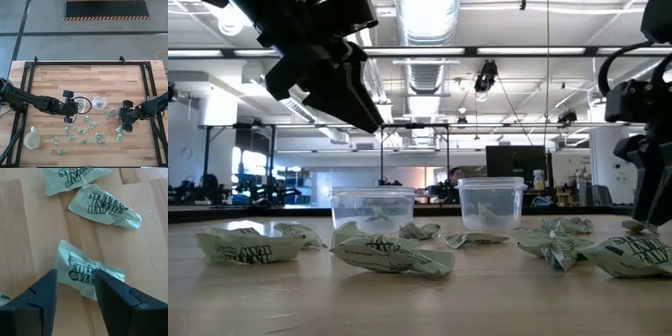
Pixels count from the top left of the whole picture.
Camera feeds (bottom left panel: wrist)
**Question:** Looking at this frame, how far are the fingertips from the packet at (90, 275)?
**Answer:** approximately 0.008 metres

